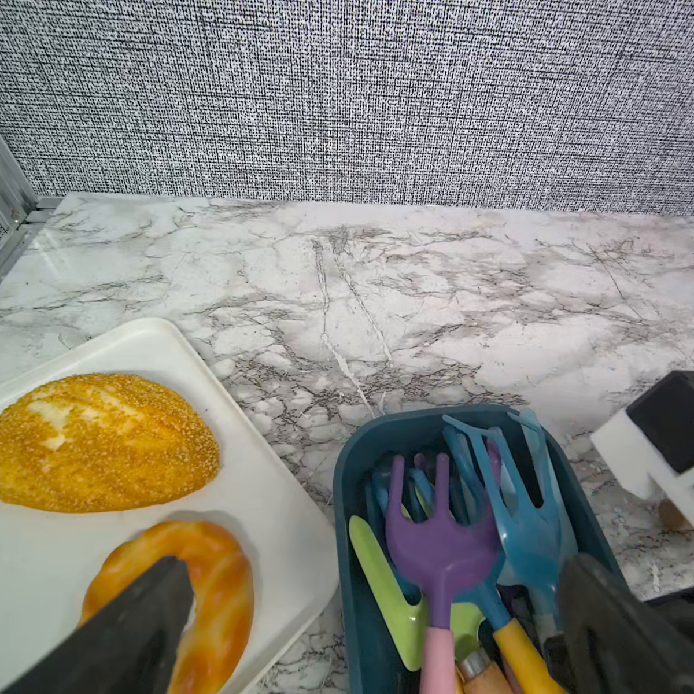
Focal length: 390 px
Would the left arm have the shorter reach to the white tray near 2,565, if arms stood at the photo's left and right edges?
yes
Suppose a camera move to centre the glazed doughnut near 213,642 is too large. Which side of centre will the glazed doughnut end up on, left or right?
right
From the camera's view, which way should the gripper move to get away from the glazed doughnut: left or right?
right
